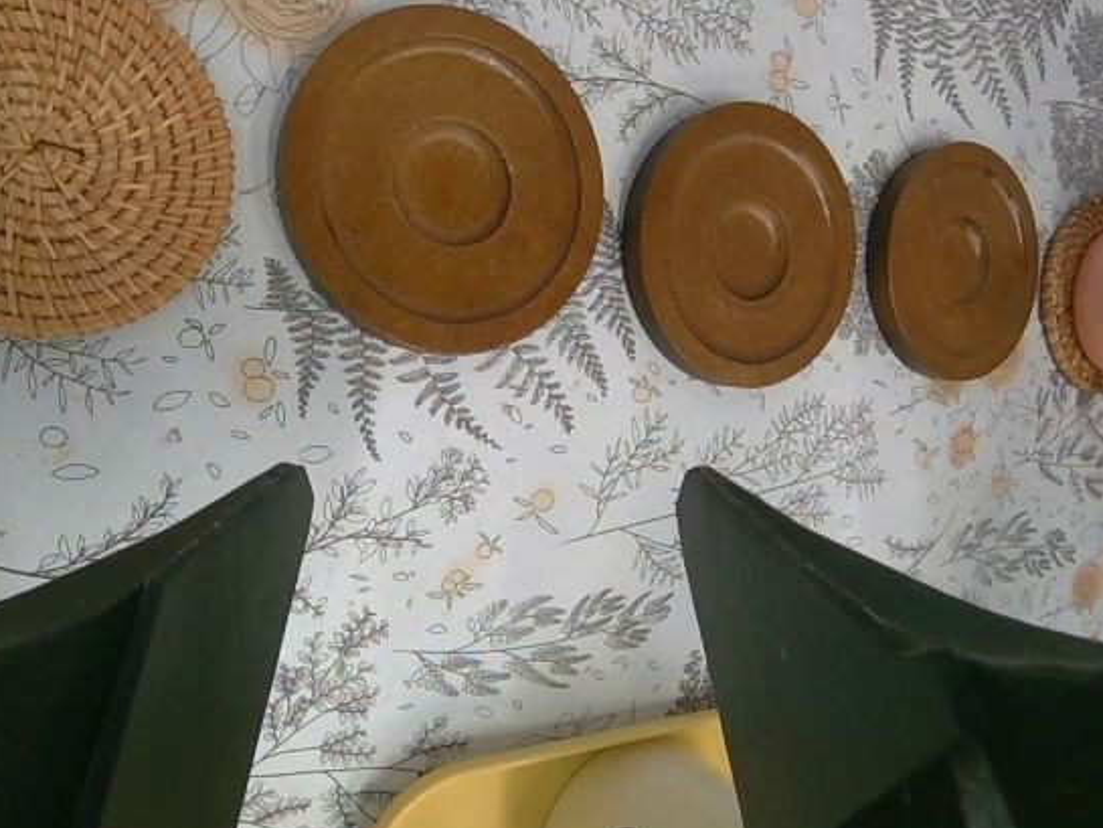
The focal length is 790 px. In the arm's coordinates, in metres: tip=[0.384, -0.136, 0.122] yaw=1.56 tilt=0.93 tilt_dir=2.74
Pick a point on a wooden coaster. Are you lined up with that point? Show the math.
Wooden coaster: at (440, 158)
Spot straight below the gripper: (336, 431)
Gap right in the image ~ 0.032 m
Gap up in the image ~ 0.086 m
Image right, in the arm's axes = (cos(yaw), sin(yaw)) = (cos(1.56), sin(1.56)) = (0.011, 1.000)
Image up, in the arm's axes = (-sin(yaw), cos(yaw)) = (-1.000, 0.011)
Move = gap right * image right + gap up * image up = 0.032 * (0.011, 1.000) + 0.086 * (-1.000, 0.011) = (-0.086, 0.033) m
New position = tip + move = (0.384, -0.136) + (-0.086, 0.033) = (0.298, -0.103) m
Distance to move = sqrt((-0.086)**2 + 0.033**2) = 0.092 m
Lined up (within 0.02 m)? 0.092 >= 0.02, so no
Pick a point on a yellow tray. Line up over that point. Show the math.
Yellow tray: at (486, 808)
Spot straight below the gripper: (336, 431)
Gap right in the image ~ 0.051 m
Gap up in the image ~ -0.135 m
Image right, in the arm's axes = (cos(yaw), sin(yaw)) = (cos(1.56), sin(1.56)) = (0.011, 1.000)
Image up, in the arm's axes = (-sin(yaw), cos(yaw)) = (-1.000, 0.011)
Move = gap right * image right + gap up * image up = 0.051 * (0.011, 1.000) + (-0.135) * (-1.000, 0.011) = (0.136, 0.050) m
New position = tip + move = (0.384, -0.136) + (0.136, 0.050) = (0.520, -0.086) m
Distance to move = sqrt(0.136**2 + 0.050**2) = 0.145 m
Already lined up (within 0.02 m)? 0.145 >= 0.02, so no
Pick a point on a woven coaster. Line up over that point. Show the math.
Woven coaster: at (45, 138)
Spot straight below the gripper: (336, 431)
Gap right in the image ~ -0.078 m
Gap up in the image ~ 0.080 m
Image right, in the arm's axes = (cos(yaw), sin(yaw)) = (cos(1.56), sin(1.56)) = (0.011, 1.000)
Image up, in the arm's axes = (-sin(yaw), cos(yaw)) = (-1.000, 0.011)
Move = gap right * image right + gap up * image up = -0.078 * (0.011, 1.000) + 0.080 * (-1.000, 0.011) = (-0.081, -0.077) m
New position = tip + move = (0.384, -0.136) + (-0.081, -0.077) = (0.303, -0.213) m
Distance to move = sqrt((-0.081)**2 + (-0.077)**2) = 0.112 m
Already lined up (within 0.02 m)? 0.112 >= 0.02, so no
